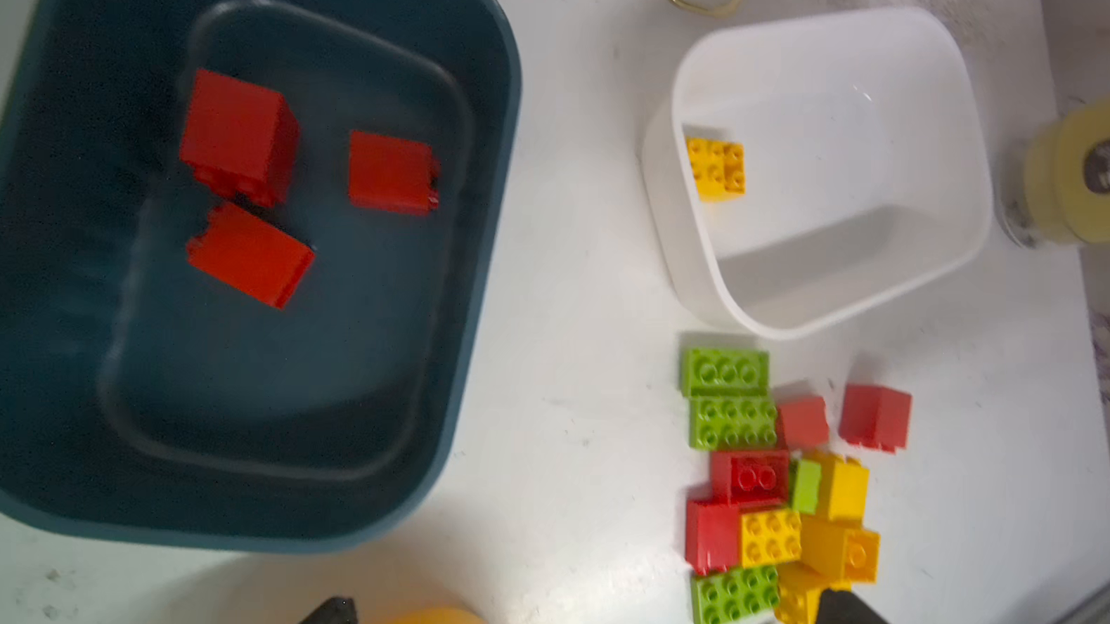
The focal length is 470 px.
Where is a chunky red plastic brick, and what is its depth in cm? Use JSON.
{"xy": [242, 249], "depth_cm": 22.0}
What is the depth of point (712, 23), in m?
0.334
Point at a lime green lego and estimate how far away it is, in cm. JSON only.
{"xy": [730, 595], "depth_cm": 31.7}
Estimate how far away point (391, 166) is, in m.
0.242
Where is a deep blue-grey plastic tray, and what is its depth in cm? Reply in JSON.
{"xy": [144, 407], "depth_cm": 21.7}
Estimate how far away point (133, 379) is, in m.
0.216
